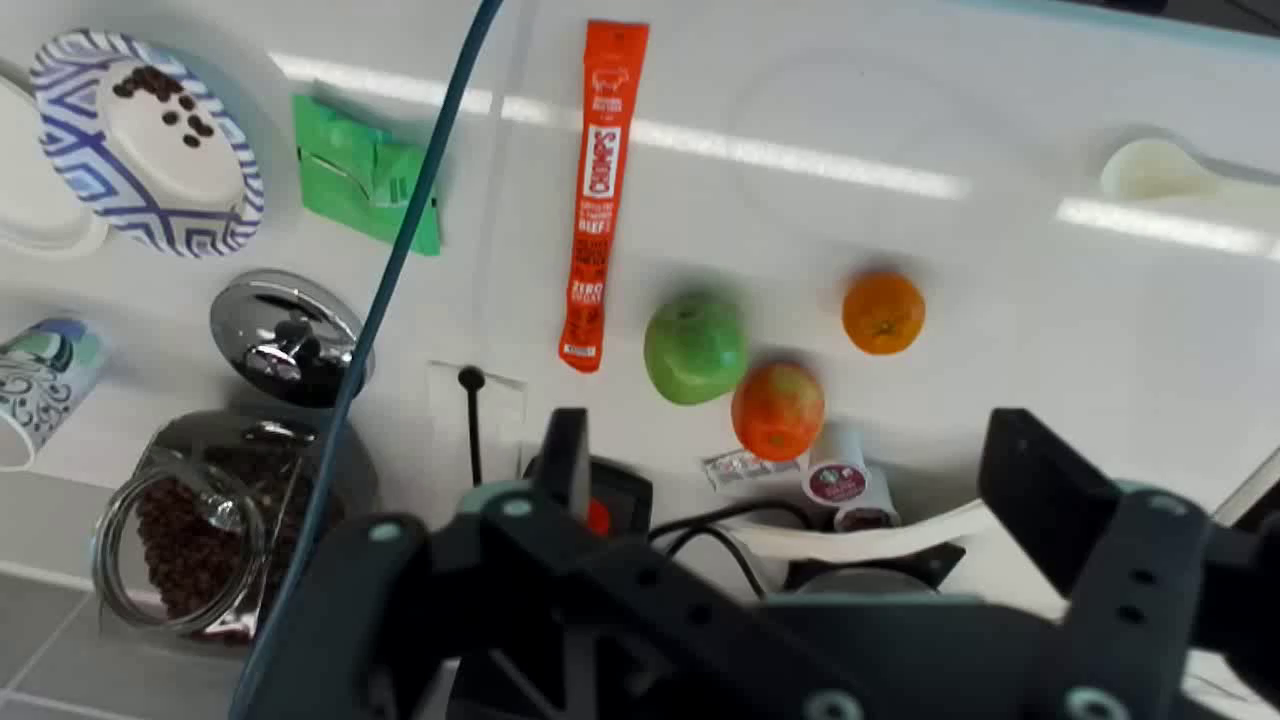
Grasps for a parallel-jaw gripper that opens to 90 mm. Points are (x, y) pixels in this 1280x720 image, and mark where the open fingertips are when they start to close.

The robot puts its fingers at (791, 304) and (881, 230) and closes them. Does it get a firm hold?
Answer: No

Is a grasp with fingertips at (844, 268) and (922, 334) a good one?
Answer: Yes

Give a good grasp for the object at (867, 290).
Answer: [[828, 313], [939, 293]]

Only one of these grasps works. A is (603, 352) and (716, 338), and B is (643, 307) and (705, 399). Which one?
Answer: B

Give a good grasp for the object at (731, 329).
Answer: [[630, 338], [760, 358]]

